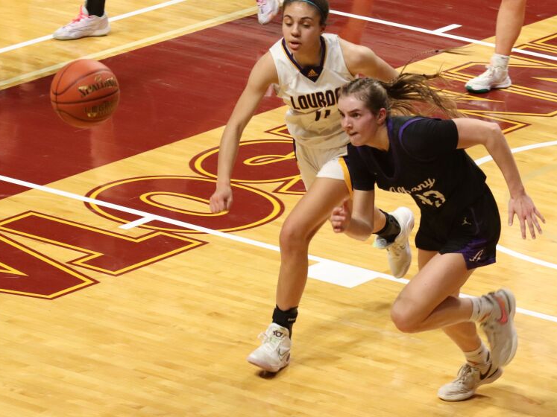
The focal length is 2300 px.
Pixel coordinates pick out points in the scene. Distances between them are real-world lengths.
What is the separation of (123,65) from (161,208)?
482 centimetres

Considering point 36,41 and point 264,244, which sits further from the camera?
point 36,41

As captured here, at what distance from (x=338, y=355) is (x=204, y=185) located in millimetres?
3886

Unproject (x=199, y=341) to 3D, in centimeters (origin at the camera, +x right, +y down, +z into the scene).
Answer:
(-38, 64, 1108)

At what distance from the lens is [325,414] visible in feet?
32.4

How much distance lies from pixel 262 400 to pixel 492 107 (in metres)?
7.38

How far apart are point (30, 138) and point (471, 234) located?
6840mm

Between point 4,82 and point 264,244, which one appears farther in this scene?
point 4,82

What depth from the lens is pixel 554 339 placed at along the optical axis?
1111 centimetres

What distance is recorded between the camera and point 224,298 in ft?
39.0

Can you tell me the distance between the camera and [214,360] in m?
10.8

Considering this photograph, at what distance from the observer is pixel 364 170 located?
31.8 ft

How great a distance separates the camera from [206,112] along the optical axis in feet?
55.2

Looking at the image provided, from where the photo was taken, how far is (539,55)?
62.9 ft

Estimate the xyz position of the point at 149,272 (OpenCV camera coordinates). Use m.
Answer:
(-0.70, 0.35, 12.40)

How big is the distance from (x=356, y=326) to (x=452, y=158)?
2.15 metres

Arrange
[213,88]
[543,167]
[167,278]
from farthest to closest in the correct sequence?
1. [213,88]
2. [543,167]
3. [167,278]

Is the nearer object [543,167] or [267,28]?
[543,167]

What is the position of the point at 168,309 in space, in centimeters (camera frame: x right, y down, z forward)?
(-56, 51, 1167)

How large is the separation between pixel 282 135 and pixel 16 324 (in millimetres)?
5132

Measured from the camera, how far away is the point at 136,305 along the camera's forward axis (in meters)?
11.7

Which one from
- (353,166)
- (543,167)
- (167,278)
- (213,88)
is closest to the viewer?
(353,166)

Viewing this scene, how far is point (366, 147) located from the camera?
377 inches
